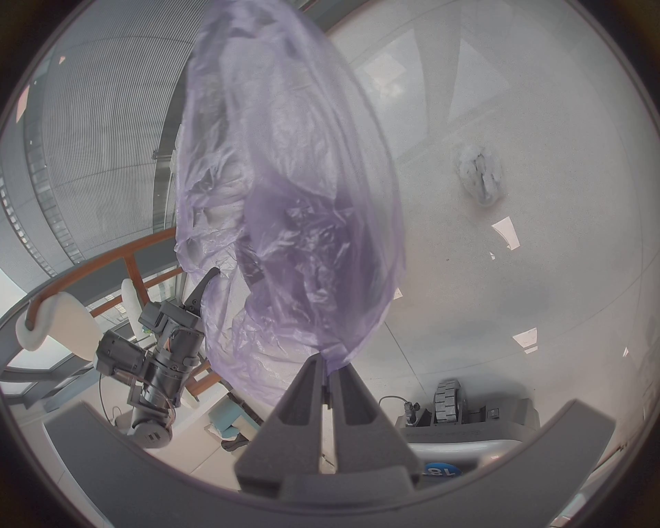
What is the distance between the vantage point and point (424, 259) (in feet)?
1.139

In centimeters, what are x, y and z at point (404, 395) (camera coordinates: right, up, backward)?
(26.4, -45.9, -51.1)

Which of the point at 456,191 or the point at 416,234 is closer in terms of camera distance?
the point at 456,191

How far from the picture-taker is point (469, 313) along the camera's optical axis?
12.97 inches

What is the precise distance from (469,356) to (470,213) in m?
0.360

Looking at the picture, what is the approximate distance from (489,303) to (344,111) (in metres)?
0.497

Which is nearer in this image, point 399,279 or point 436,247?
point 436,247

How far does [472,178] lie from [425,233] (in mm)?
145

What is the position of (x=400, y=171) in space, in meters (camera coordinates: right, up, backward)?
(0.138, 0.182, -0.309)

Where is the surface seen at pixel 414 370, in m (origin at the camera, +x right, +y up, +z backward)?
(0.256, -0.320, -0.457)

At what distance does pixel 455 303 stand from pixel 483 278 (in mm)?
82

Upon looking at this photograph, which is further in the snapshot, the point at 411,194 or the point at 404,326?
the point at 404,326

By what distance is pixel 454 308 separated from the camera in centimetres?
34.5

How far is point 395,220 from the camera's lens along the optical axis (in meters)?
0.335

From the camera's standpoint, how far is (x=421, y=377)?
45.2cm

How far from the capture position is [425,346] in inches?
16.27

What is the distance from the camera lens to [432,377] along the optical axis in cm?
43.2

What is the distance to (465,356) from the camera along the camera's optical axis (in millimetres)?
362

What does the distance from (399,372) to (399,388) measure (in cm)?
9.0

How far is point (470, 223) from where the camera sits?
10.93 inches

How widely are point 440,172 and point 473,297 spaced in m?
0.267
